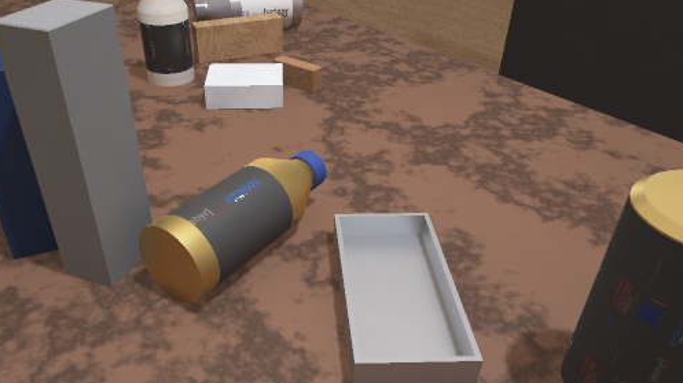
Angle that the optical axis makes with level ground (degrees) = 32°
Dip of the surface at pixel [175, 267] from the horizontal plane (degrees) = 90°
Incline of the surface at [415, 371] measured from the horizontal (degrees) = 90°
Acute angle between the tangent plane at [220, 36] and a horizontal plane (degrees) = 90°
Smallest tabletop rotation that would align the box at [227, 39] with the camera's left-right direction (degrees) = 27°
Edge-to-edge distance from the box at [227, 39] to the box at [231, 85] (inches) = 3 inches
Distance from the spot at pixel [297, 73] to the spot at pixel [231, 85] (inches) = 4 inches
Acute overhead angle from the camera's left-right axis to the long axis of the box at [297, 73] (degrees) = 35°
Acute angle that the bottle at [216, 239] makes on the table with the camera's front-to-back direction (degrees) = 31°
